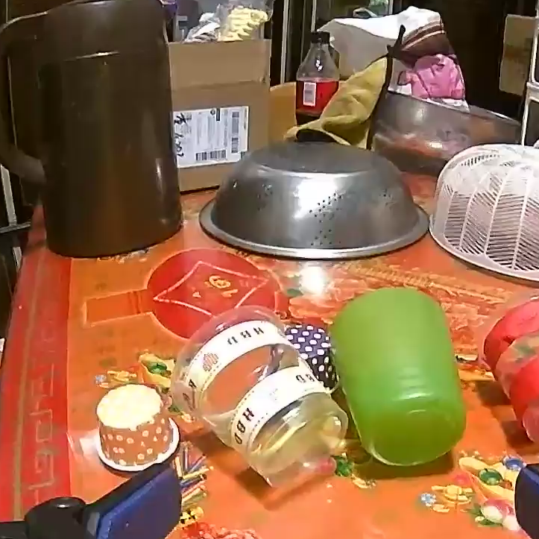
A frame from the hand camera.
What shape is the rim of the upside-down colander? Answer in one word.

Round

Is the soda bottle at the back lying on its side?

No, it's standing upright.

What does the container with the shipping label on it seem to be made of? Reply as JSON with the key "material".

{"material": "cardboard"}

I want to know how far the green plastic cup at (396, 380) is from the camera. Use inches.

Approx. 10.5 in

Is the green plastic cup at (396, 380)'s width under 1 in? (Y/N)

N

